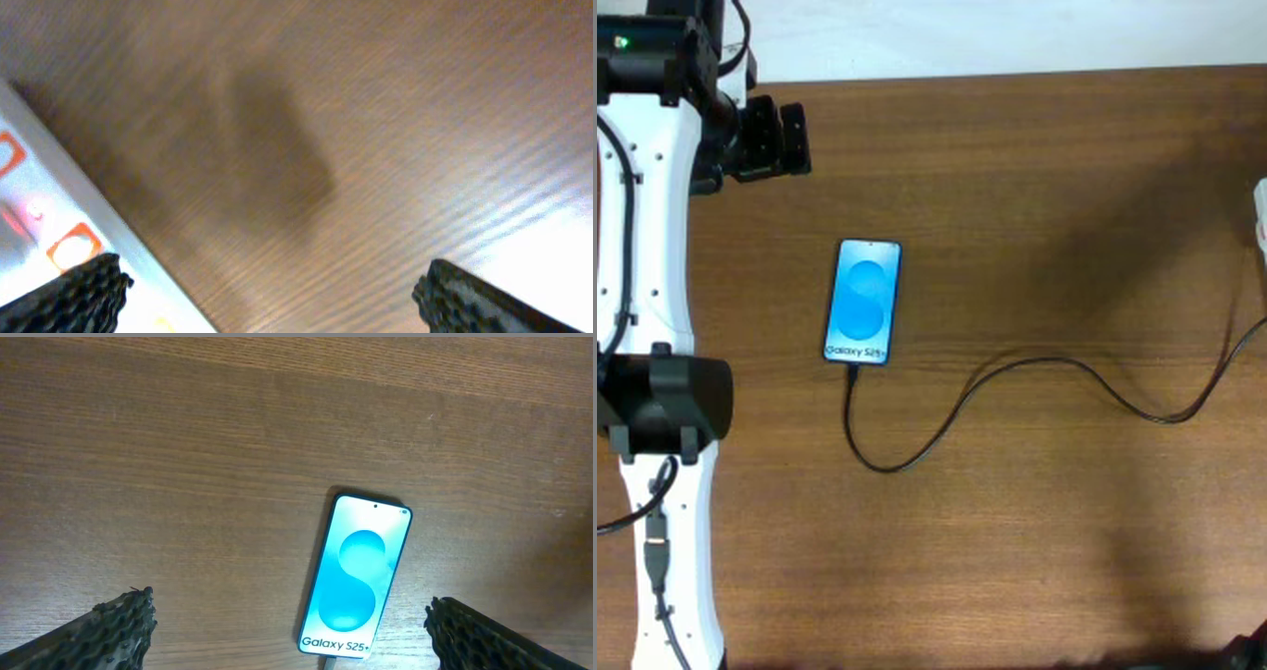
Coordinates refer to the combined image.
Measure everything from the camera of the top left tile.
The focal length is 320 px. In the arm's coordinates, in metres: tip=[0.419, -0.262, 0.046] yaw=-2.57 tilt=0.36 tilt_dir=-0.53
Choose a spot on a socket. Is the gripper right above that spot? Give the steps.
Socket: at (23, 215)
Spot straight below the gripper: (295, 219)
Gap right in the picture ≈ -0.119 m
Gap up in the picture ≈ 0.003 m
Picture right, in the arm's axes = (cos(yaw), sin(yaw)) = (cos(-2.57), sin(-2.57)) = (-0.841, -0.541)
Picture up, in the arm's axes = (-sin(yaw), cos(yaw)) = (0.541, -0.841)
Move = gap right · picture right + gap up · picture up = -0.119 · (-0.841, -0.541) + 0.003 · (0.541, -0.841) = (0.102, 0.062) m
Goal = tip + move = (0.419, -0.262) + (0.102, 0.062) = (0.521, -0.200) m
Distance to move = √(0.102² + 0.062²) = 0.119 m
Lined up (within 0.02 m)? 0.119 ≥ 0.02, so no
